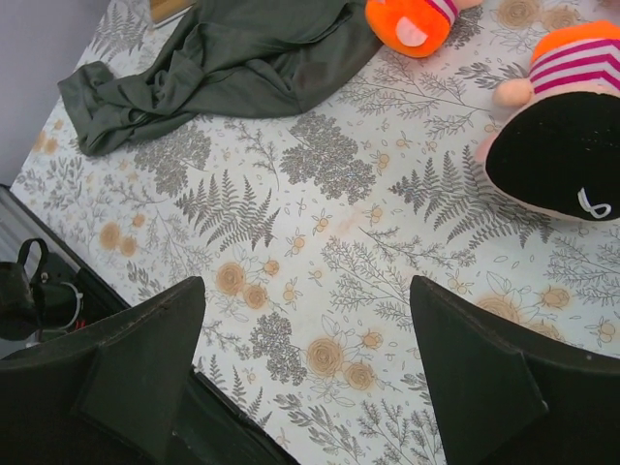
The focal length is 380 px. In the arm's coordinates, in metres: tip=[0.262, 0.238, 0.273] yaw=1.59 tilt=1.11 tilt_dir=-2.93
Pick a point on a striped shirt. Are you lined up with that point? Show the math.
Striped shirt: at (591, 60)
Where the gripper would land if lowered vertically: (403, 303)
Gap right in the image ≈ 0.162 m
Gap up in the image ≈ 0.180 m
Image right, in the arm's axes = (cos(yaw), sin(yaw)) = (cos(1.59), sin(1.59)) = (-0.019, 1.000)
Image up, in the arm's axes = (-sin(yaw), cos(yaw)) = (-1.000, -0.019)
Move = gap right * image right + gap up * image up = 0.162 * (-0.019, 1.000) + 0.180 * (-1.000, -0.019) = (-0.183, 0.159) m
New position = tip + move = (0.262, 0.238) + (-0.183, 0.159) = (0.079, 0.397) m
Length of the move = sqrt((-0.183)^2 + 0.159^2) = 0.242 m
Lined up (within 0.02 m)? 0.242 >= 0.02, so no
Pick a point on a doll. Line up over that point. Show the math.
Doll: at (552, 159)
Where the gripper would land if lowered vertically: (403, 303)
Gap right in the image ≈ 0.127 m
Gap up in the image ≈ 0.103 m
Image right, in the arm's axes = (cos(yaw), sin(yaw)) = (cos(1.59), sin(1.59)) = (-0.019, 1.000)
Image up, in the arm's axes = (-sin(yaw), cos(yaw)) = (-1.000, -0.019)
Move = gap right * image right + gap up * image up = 0.127 * (-0.019, 1.000) + 0.103 * (-1.000, -0.019) = (-0.105, 0.125) m
New position = tip + move = (0.262, 0.238) + (-0.105, 0.125) = (0.157, 0.363) m
Length of the move = sqrt((-0.105)^2 + 0.125^2) = 0.163 m
Lined up already (within 0.02 m)? 0.163 >= 0.02, so no
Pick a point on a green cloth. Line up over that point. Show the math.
Green cloth: at (244, 58)
Where the gripper would land if lowered vertically: (403, 303)
Gap right in the image ≈ -0.174 m
Gap up in the image ≈ 0.300 m
Image right, in the arm's axes = (cos(yaw), sin(yaw)) = (cos(1.59), sin(1.59)) = (-0.019, 1.000)
Image up, in the arm's axes = (-sin(yaw), cos(yaw)) = (-1.000, -0.019)
Move = gap right * image right + gap up * image up = -0.174 * (-0.019, 1.000) + 0.300 * (-1.000, -0.019) = (-0.297, -0.180) m
New position = tip + move = (0.262, 0.238) + (-0.297, -0.180) = (-0.035, 0.058) m
Length of the move = sqrt((-0.297)^2 + (-0.180)^2) = 0.347 m
Lined up already (within 0.02 m)? 0.347 >= 0.02, so no
